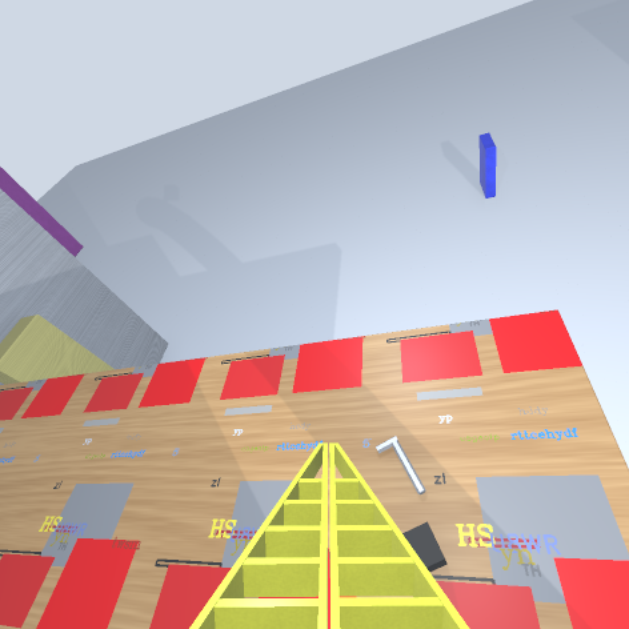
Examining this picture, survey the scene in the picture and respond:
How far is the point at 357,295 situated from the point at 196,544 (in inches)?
49.42

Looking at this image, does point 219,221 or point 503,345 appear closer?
point 503,345

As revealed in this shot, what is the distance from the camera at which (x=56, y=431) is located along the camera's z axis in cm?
65.6

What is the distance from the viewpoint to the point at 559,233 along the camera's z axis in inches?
55.50

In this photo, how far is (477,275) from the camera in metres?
1.42

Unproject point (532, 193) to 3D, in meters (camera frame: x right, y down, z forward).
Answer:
(1.012, -0.558, 1.617)

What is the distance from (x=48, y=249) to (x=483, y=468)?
5.085ft

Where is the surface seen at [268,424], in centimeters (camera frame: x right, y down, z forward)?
(-6.3, 15.5, 50.7)

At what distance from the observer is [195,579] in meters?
0.41

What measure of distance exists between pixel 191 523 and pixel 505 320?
0.49 metres

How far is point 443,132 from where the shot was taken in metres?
2.28

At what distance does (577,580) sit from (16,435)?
86.9 cm

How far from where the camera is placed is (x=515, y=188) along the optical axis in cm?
168.3

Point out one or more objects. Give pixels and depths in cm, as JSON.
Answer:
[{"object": "block", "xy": [425, 547], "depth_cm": 32.2}, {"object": "hex key", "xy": [404, 463], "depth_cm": 39.9}]

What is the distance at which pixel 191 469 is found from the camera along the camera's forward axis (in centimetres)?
50.4

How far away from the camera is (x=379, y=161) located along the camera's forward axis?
2.31 meters
